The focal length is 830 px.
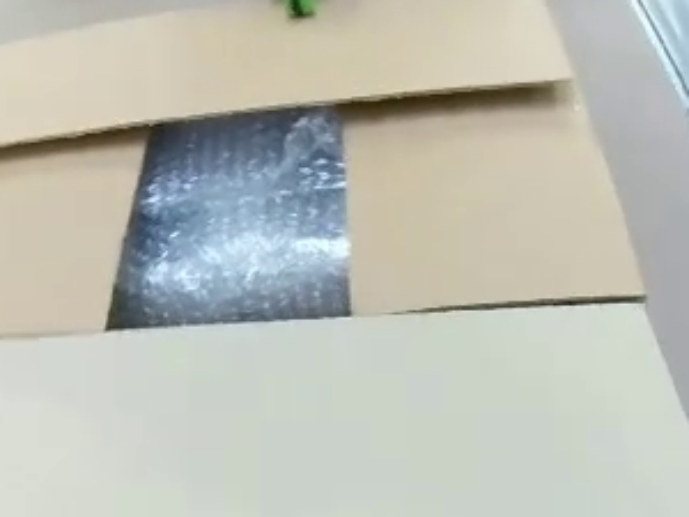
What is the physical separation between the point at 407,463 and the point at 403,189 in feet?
0.510

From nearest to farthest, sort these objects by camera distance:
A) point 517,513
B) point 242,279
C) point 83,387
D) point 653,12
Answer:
point 517,513 → point 83,387 → point 242,279 → point 653,12

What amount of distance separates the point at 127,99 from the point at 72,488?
0.238 metres

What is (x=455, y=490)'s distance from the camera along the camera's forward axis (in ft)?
0.843

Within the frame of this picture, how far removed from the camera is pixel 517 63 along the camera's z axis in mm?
431

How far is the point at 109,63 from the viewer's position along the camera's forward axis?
0.472 meters

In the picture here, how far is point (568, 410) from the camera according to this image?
0.285 meters

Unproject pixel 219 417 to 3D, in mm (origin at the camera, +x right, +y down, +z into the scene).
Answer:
(-45, 57, 296)

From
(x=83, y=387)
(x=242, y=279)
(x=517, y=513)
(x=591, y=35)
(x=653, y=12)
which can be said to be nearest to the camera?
(x=517, y=513)

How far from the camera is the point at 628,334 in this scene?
31.7 cm

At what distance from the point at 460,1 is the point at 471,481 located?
0.316m

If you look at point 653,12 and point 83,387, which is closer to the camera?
point 83,387

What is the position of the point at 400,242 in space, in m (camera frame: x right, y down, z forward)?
(0.025, -0.007, 0.370)

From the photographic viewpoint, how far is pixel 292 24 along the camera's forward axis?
0.477m

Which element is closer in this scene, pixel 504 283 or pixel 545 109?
pixel 504 283

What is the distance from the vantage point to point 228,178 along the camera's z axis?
16.85 inches

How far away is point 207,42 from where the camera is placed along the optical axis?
47.3 cm

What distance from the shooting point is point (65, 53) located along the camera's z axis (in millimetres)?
487

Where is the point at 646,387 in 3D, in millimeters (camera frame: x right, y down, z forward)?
(112, 44, 290)

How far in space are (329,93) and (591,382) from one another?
0.204 meters

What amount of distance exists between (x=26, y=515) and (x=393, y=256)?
0.190 meters

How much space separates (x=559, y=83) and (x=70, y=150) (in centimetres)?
26.1

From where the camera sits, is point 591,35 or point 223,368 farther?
point 591,35
